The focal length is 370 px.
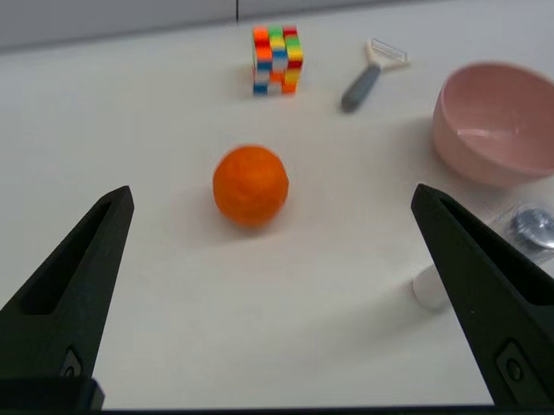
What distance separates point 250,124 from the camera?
45.6 centimetres

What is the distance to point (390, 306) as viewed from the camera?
1.201 ft

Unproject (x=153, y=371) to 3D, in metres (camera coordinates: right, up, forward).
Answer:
(-0.109, -0.145, 0.317)

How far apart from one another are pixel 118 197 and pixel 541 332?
4.21 inches

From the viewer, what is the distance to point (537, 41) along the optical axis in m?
0.58

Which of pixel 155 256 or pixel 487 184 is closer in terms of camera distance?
pixel 155 256

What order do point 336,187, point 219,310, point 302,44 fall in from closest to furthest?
point 219,310 < point 336,187 < point 302,44

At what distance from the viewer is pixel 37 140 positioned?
1.368 feet

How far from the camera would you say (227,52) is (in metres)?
0.51

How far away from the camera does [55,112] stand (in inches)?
17.30

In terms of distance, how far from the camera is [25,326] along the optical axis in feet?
0.22

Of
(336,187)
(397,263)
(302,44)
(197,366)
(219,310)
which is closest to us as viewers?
(197,366)

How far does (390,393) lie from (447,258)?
0.895 ft

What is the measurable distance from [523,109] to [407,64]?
15.6cm

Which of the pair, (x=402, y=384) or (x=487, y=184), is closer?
(x=402, y=384)

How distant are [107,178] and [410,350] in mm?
356

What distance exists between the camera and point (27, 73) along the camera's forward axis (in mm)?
465

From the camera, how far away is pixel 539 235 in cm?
24.5

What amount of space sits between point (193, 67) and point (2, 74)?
0.819ft

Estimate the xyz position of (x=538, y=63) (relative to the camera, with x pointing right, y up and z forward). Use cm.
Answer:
(36.8, 20.4, 55.3)

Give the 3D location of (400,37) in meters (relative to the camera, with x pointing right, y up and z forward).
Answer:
(0.179, 0.247, 0.556)

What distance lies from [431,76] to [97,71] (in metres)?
0.45
